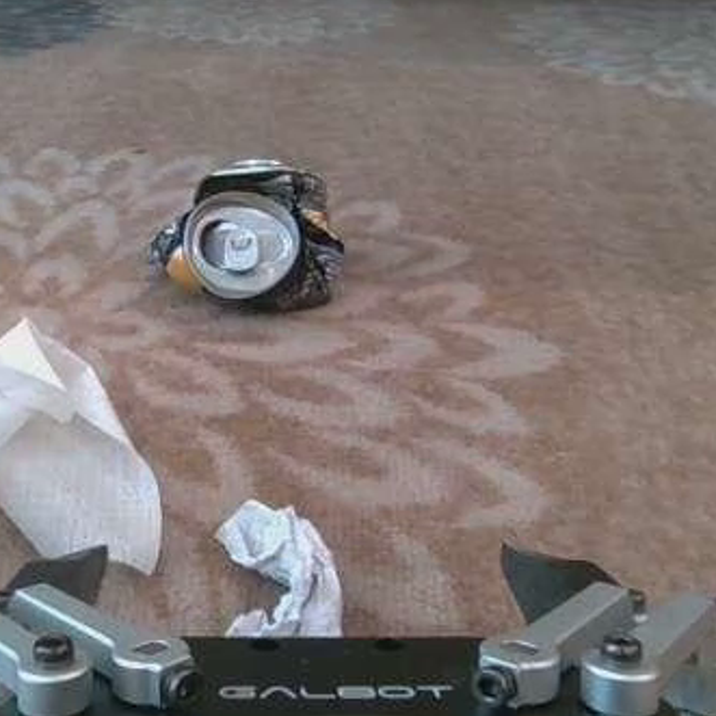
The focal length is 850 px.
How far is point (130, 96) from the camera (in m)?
0.65
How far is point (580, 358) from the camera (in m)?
0.36
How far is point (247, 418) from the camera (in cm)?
32.5
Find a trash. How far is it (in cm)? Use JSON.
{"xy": [254, 243], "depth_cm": 38.2}
